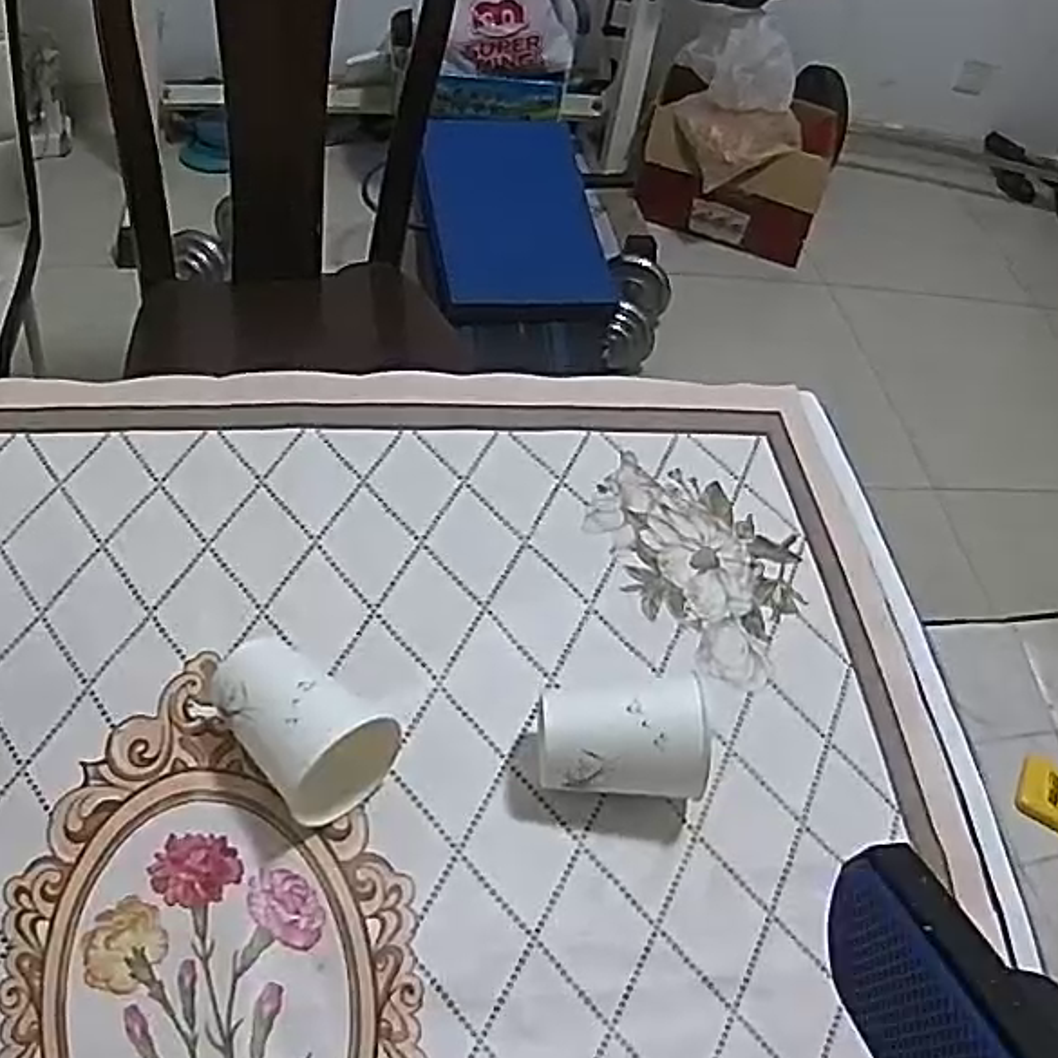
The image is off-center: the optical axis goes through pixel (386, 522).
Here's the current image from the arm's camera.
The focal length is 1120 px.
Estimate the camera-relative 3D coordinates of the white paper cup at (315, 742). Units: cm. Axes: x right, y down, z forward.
[-3.1, 9.9, 54.2]
